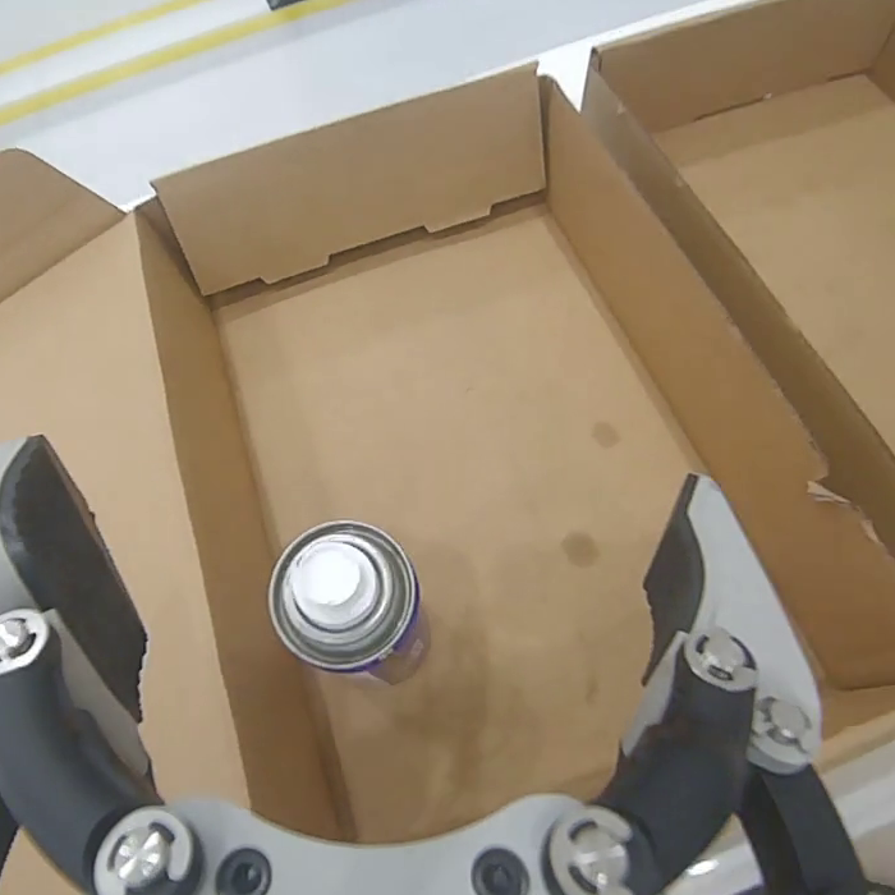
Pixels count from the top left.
> Am I right that the upright spray can located at (345, 609) is wider than 3 centimetres? True or false?
True
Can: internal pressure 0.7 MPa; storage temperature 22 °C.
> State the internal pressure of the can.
The can's internal pressure is 0.7 MPa.
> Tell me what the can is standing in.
An open cardboard box.
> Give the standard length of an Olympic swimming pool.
An Olympic swimming pool is 50 metres long.
> Which sits in front relative to the camera, the upright spray can located at (345, 609) or the cardboard box located at (356, 258)?
The upright spray can
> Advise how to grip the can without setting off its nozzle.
Grip its sides, avoiding the white top.
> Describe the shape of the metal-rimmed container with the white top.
It is cylindrical, with a round rim at the top.
